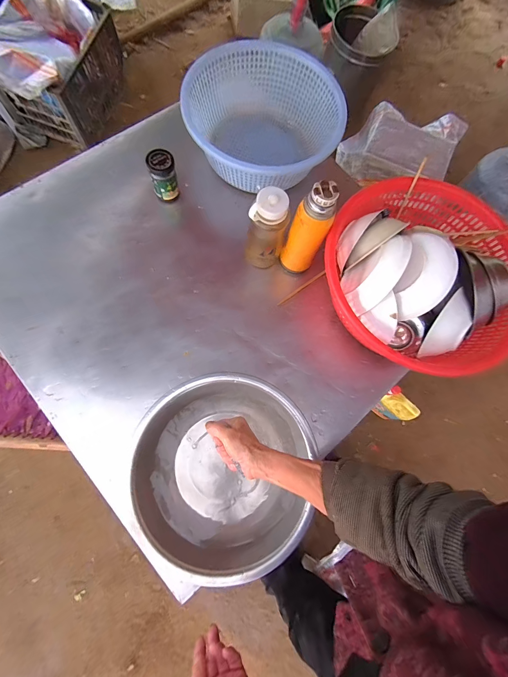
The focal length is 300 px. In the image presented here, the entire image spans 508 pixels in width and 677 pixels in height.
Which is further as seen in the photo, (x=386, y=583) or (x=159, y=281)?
(x=159, y=281)

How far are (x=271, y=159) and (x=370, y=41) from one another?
1.023 m

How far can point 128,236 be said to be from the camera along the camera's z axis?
2.465 ft

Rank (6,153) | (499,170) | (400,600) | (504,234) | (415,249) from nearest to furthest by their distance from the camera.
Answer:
1. (400,600)
2. (415,249)
3. (504,234)
4. (499,170)
5. (6,153)

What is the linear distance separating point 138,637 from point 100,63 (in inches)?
86.60

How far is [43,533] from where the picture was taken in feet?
3.293

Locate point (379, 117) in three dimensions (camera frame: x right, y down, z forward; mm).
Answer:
(512, -903, 1206)

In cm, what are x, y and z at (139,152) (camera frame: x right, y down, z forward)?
(-31.6, -51.3, 81.4)

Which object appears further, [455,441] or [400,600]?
[455,441]

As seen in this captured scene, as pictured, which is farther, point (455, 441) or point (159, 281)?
point (455, 441)

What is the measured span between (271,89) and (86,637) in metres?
1.784

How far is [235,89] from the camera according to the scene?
0.817m

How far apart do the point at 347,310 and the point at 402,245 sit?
0.530 ft

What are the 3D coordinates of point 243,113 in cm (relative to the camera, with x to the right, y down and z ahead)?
(-3.0, -64.9, 85.1)

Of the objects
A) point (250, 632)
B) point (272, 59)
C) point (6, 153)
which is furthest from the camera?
point (6, 153)

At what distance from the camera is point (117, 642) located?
0.979m

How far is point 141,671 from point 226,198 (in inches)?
57.22

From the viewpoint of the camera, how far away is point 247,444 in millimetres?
460

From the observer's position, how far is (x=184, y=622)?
38.39 inches

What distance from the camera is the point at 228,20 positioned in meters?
1.698

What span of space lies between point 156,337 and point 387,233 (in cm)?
55.2

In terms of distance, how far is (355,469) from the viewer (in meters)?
0.381

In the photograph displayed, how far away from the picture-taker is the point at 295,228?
62.0cm
